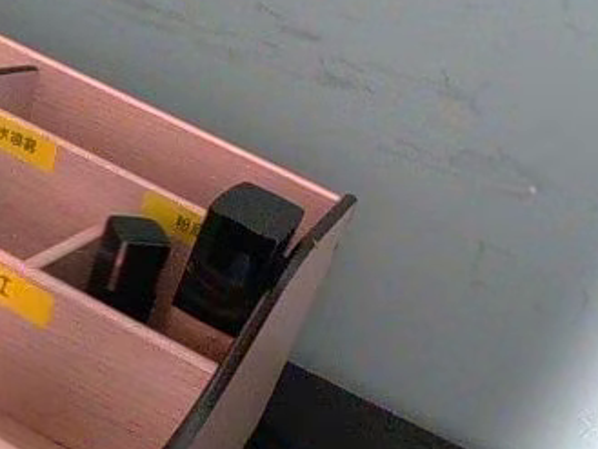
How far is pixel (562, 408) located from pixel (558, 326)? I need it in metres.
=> 0.051 metres
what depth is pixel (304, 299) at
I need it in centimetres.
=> 30.3 centimetres
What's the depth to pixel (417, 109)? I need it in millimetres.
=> 384 millimetres
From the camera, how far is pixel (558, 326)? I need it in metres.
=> 0.396 metres
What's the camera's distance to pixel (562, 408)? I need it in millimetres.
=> 409 millimetres
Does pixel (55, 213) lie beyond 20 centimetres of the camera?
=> yes
